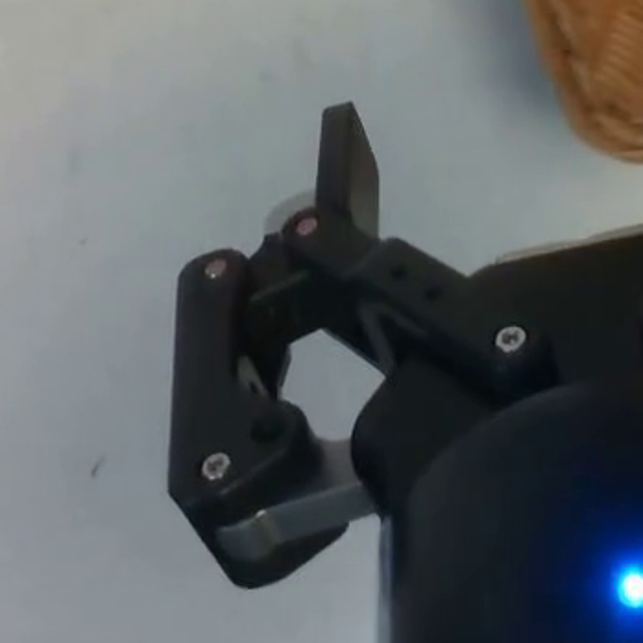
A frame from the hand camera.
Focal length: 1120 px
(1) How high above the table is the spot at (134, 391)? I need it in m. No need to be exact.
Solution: 0.00
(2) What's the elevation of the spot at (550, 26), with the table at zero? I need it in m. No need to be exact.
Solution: 0.06
